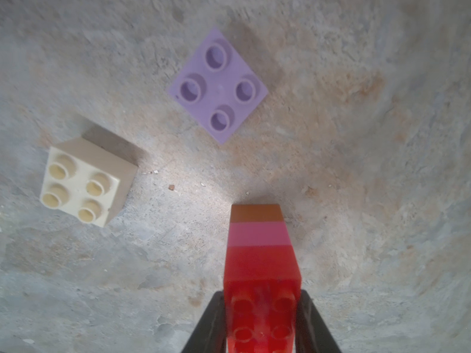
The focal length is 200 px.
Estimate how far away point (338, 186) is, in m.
0.129
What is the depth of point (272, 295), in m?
0.082
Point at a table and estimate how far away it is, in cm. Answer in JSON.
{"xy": [414, 118], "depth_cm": 11.5}
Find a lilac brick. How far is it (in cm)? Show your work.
Position in the image: (218, 84)
Opposite edges: (190, 114), (244, 60)
Apparent span = √((244 - 190)² + (114 - 60)²) = 76 px
True span ≈ 3.1 cm
Distance = focal length × true span / apparent span = 200 × 3.1 / 76 = 8.2 cm
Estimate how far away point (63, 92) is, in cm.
10.0
